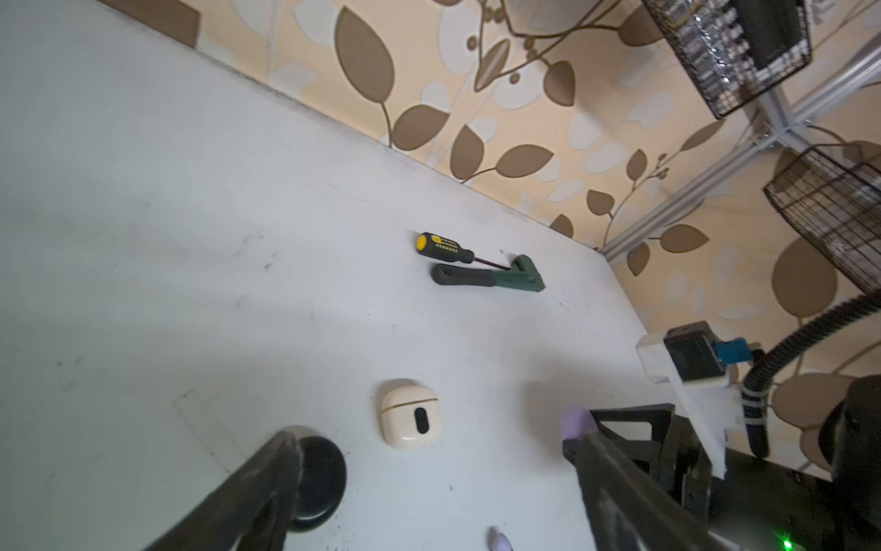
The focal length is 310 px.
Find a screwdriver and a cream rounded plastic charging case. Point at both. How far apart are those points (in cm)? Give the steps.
Screwdriver: pixel (438, 247), depth ≈ 38.8 cm
Cream rounded plastic charging case: pixel (411, 416), depth ≈ 24.9 cm
Offset in the image plane ≈ 14.0 cm
Depth offset = 38.8 − 24.9 = 13.9 cm
Total distance = √(offset in the image plane² + depth offset²) = √(14.0² + 13.9²) = 19.7 cm
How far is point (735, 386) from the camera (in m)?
0.21
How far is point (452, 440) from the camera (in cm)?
28.4
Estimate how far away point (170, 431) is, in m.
0.18
